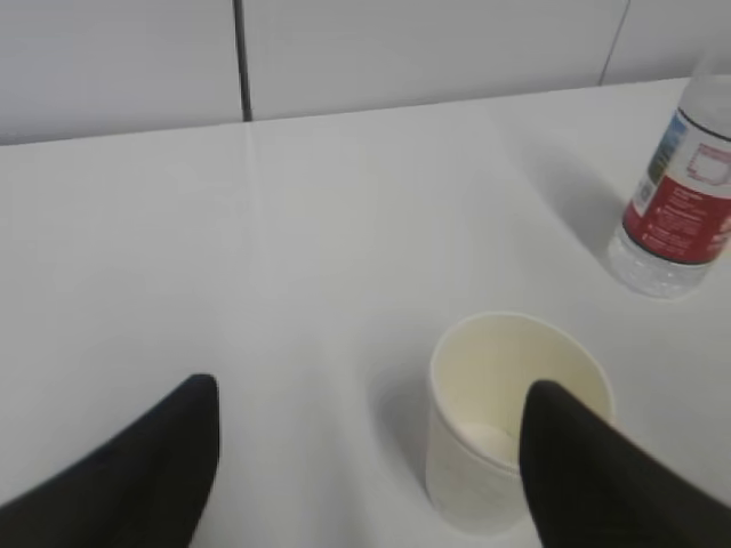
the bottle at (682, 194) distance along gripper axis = 207 millimeters.
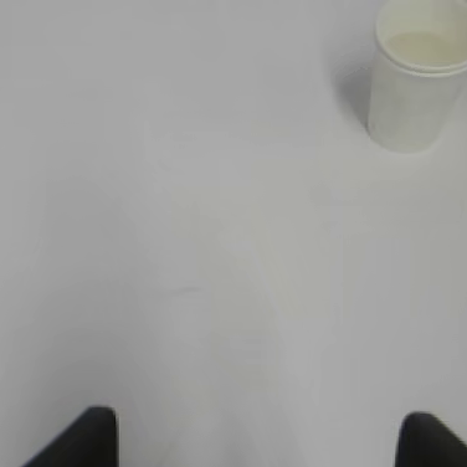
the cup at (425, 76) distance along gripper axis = 284 millimeters.
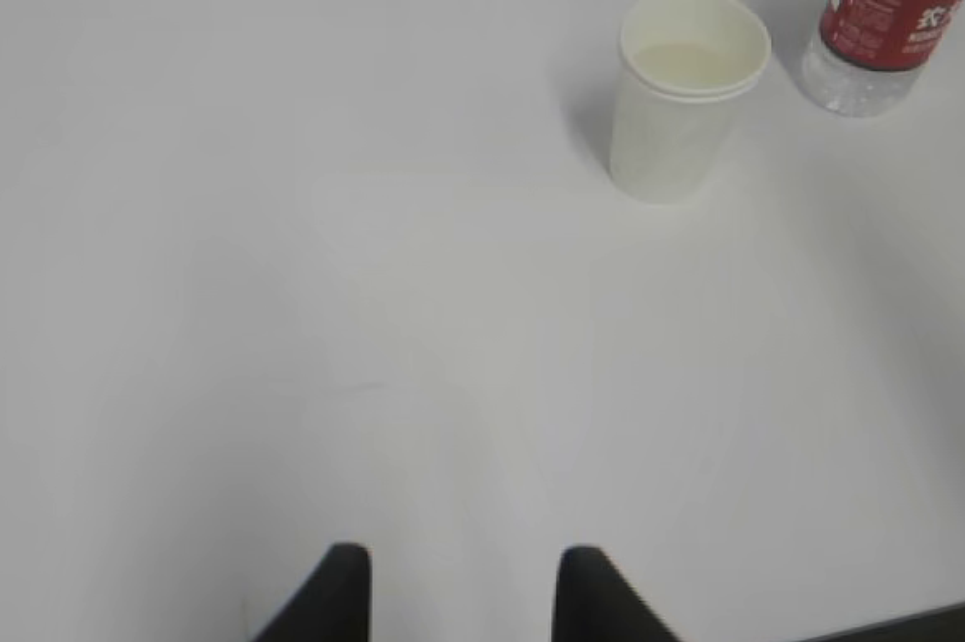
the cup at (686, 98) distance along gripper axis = 284 millimeters.
